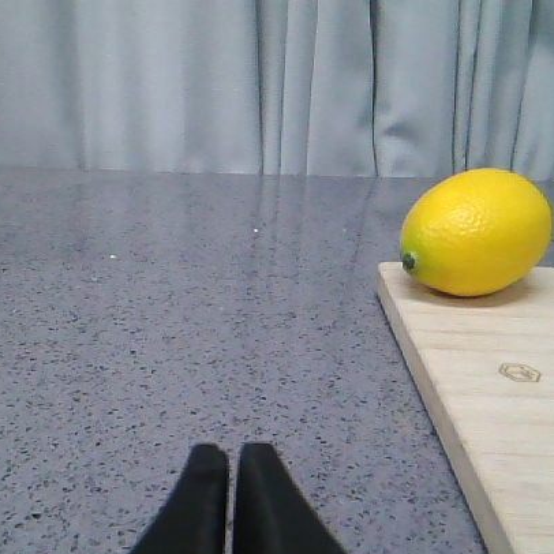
Side to side, the width of the lemon is about 3 inches.
Measured from the camera, the lemon is 13 inches away.
